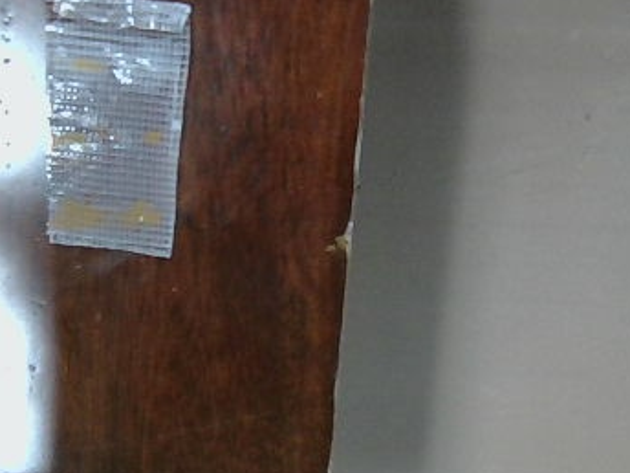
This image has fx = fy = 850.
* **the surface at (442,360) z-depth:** 44.5 cm
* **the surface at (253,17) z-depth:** 19.3 cm
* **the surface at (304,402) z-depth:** 22.2 cm
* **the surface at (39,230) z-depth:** 20.4 cm
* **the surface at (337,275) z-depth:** 21.2 cm
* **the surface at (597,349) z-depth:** 44.9 cm
